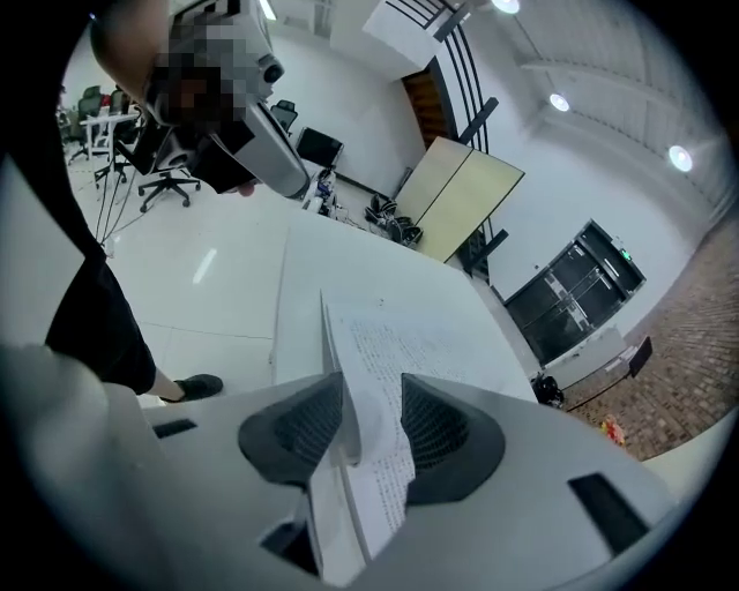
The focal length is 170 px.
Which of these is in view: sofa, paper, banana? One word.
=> Paper
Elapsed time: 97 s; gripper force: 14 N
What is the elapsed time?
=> 97 s
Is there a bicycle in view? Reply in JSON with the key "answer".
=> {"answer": "no"}
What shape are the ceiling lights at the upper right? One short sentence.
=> They are round.
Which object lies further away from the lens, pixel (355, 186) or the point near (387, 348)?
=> pixel (355, 186)
